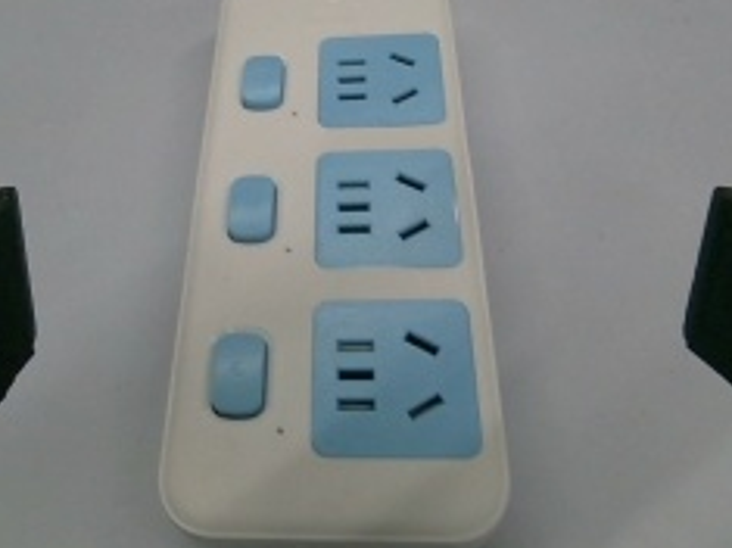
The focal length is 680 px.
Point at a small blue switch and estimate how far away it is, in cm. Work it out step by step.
Location: (244, 375)
Opposite edges: (238, 334), (238, 418)
Size in the image = 418 − 334 = 84 px
Real size ≈ 1.8 cm
Depth = focal length × real size / size in the image = 680 × 1.8 / 84 = 14.6 cm
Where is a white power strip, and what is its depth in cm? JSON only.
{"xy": [344, 266], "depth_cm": 15.8}
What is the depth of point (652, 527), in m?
0.149
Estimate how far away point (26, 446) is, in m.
0.172
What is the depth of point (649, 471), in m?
0.156
